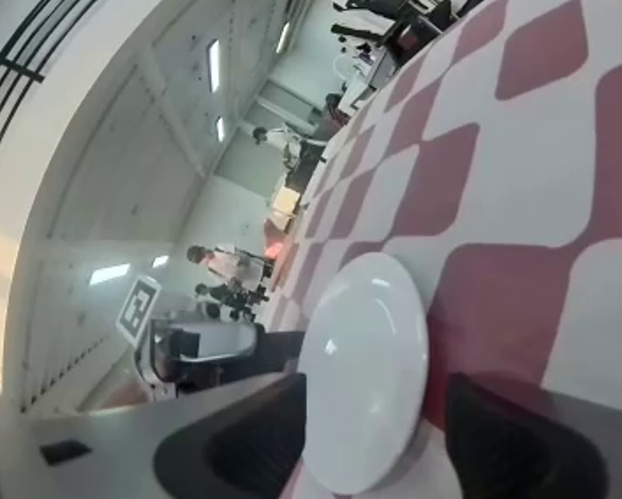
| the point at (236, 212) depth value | 5.31m |
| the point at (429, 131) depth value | 0.19m |
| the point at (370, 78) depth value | 2.16m |
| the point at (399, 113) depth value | 0.27m |
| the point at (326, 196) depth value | 0.41m |
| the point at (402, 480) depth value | 0.10m |
